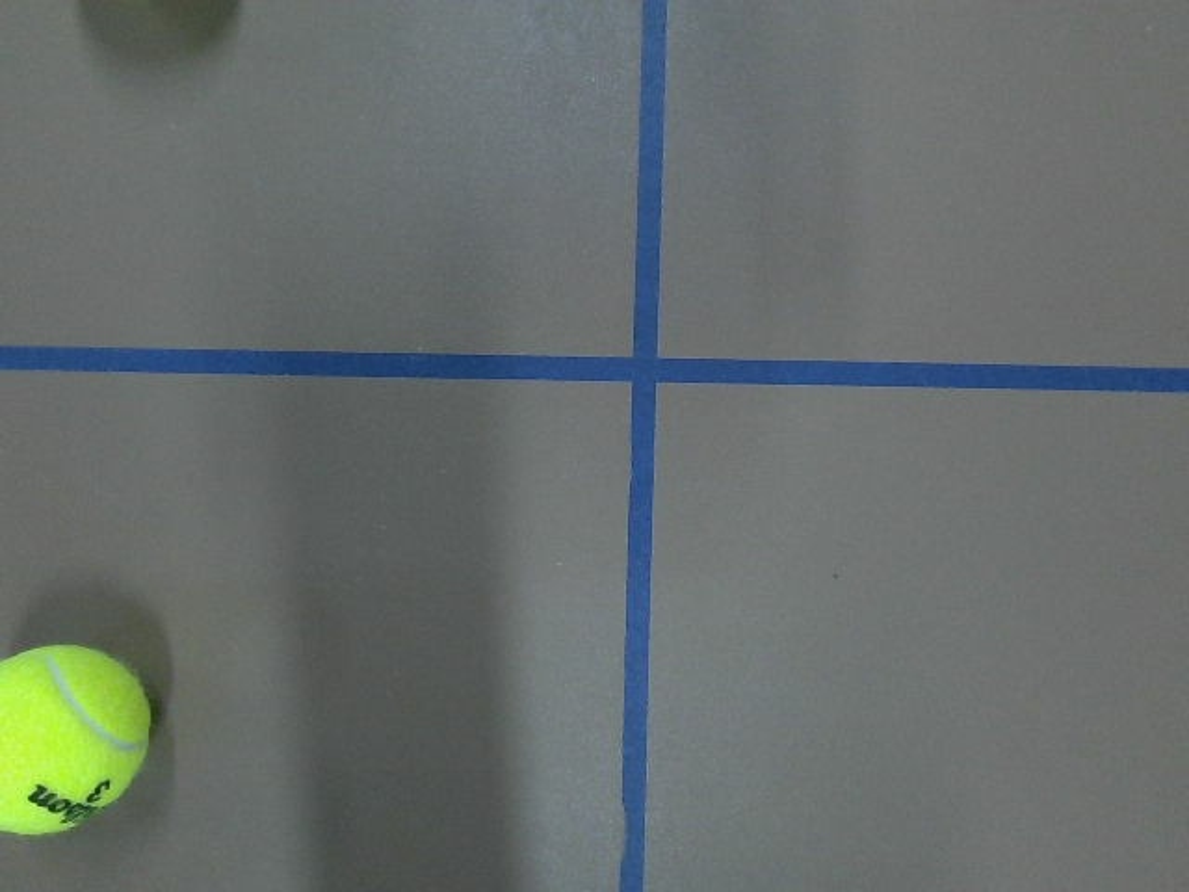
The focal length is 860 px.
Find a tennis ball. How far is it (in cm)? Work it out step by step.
Position in the image: (71, 705)
Edges: (75, 645), (75, 826)
Span in pixels = 826 − 645 = 181 px
Physical span ≈ 6.5 cm
Distance = focal length × physical span ÷ span in pixels = 860 × 6.5 ÷ 181 = 30.9 cm
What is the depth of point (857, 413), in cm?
35.6
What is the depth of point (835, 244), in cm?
35.4
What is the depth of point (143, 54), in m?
0.35
